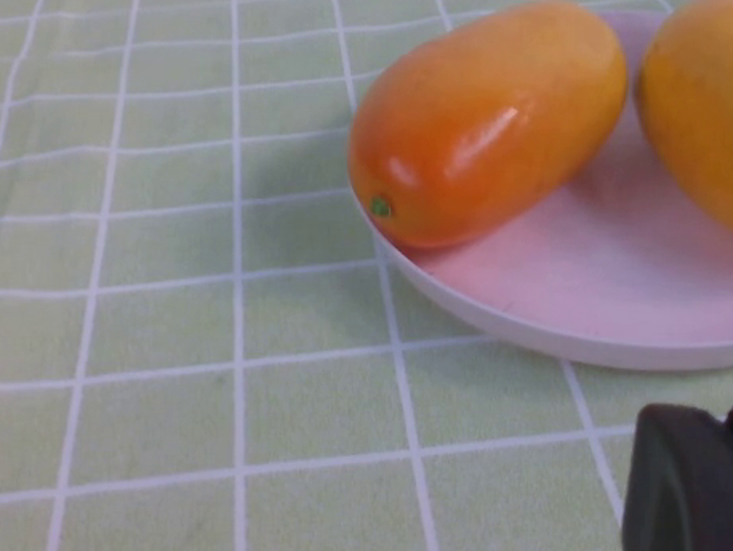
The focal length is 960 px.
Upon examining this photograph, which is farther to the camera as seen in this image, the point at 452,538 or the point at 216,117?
the point at 216,117

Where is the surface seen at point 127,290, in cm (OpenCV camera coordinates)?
(-8.0, 0.5, 32.1)

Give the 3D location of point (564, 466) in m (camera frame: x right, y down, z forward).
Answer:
(0.052, 0.051, 0.259)

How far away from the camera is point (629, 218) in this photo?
0.330m

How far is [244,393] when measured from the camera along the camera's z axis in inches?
11.19

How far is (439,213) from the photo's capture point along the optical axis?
0.286 metres

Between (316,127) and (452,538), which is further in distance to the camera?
(316,127)

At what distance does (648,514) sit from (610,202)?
244 mm

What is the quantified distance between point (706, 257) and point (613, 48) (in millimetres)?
74

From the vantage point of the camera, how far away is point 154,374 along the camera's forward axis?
29.2cm

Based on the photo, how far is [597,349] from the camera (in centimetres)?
27.0

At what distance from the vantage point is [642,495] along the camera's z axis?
0.108 m

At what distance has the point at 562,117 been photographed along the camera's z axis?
0.978 feet

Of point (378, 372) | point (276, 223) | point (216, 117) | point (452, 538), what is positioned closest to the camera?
point (452, 538)

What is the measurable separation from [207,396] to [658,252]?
0.151m

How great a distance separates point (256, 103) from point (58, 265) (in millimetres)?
114

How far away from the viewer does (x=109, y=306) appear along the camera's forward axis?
0.316 m

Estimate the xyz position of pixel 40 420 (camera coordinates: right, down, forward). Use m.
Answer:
(-0.095, 0.042, 0.282)

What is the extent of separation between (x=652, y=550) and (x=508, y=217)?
0.207m

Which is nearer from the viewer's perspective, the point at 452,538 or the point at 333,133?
the point at 452,538

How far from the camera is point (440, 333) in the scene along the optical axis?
297mm

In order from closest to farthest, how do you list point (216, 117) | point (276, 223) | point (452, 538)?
point (452, 538)
point (276, 223)
point (216, 117)

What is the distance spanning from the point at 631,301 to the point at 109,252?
17.6 centimetres
